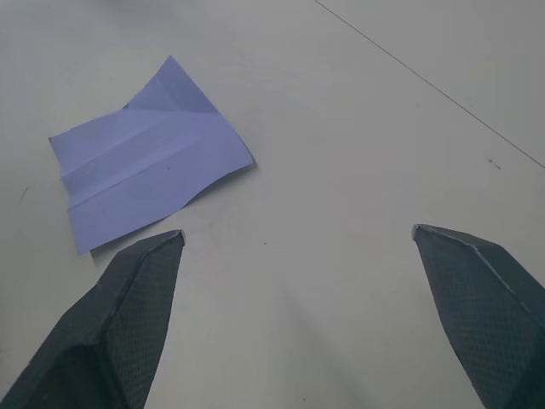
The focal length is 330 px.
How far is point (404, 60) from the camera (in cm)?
29.2
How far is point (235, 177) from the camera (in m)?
0.249
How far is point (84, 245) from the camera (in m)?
0.236
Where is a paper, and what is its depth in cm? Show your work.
Pixel: (137, 162)
Opposite edges: (70, 200), (214, 107)
Size in the image = sqrt((214 - 70)**2 + (200 - 107)**2) = 171 px
True size ~ 13.7 cm
Depth = focal length * true size / size in the image = 330 * 13.7 / 171 = 26.4 cm
